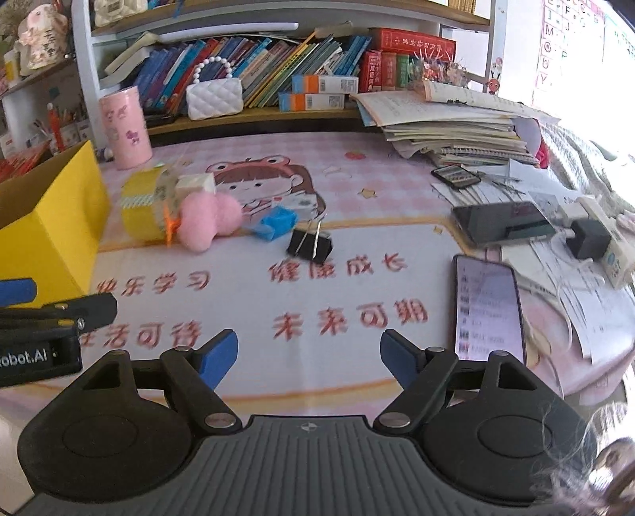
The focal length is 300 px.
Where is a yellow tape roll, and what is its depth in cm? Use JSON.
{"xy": [144, 205], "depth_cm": 26.9}
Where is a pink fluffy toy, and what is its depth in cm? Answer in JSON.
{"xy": [210, 222], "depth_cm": 29.3}
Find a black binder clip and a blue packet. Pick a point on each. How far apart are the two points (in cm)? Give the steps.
Black binder clip: pixel (309, 243), depth ≈ 29.3 cm
Blue packet: pixel (276, 223), depth ≈ 31.2 cm
Gap across the image ≈ 4.2 cm
Depth gap = 31.2 − 29.3 = 1.9 cm
Straight-line distance = √(gap across the image² + depth gap²) = √(4.2² + 1.9²) = 4.6 cm
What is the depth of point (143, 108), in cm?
58.1
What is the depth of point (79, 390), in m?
0.056
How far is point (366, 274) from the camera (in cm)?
28.3
